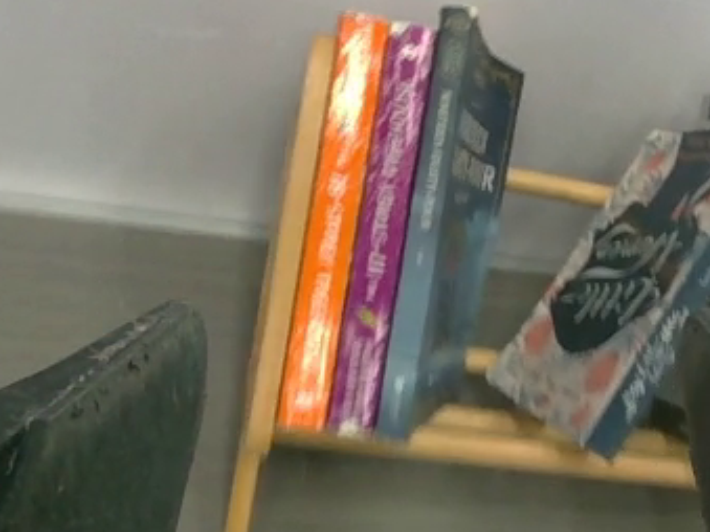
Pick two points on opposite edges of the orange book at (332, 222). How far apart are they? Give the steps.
True span ≈ 19.4 cm
Edges: (299, 428), (366, 15)
Span in the image = √((366 − 299)² + (428 − 15)²) = 418 px
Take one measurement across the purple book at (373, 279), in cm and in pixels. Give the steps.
True span ≈ 19.4 cm
Edges: (349, 431), (414, 24)
Span in the image = √((414 − 349)² + (431 − 24)²) = 412 px
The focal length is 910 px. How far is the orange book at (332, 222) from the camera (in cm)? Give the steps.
Distance = focal length × true span ÷ span in the image = 910 × 19.4 ÷ 418 = 42.2 cm
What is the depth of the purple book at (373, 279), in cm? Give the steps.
Distance = focal length × true span ÷ span in the image = 910 × 19.4 ÷ 412 = 42.8 cm
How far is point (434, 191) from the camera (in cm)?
42.4
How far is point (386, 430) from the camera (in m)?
0.424
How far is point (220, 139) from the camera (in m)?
0.614
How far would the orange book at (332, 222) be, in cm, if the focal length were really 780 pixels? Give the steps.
Distance = focal length × true span ÷ span in the image = 780 × 19.4 ÷ 418 = 36.2 cm
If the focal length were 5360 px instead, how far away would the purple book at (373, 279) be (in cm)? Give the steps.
Distance = focal length × true span ÷ span in the image = 5360 × 19.4 ÷ 412 = 252.4 cm
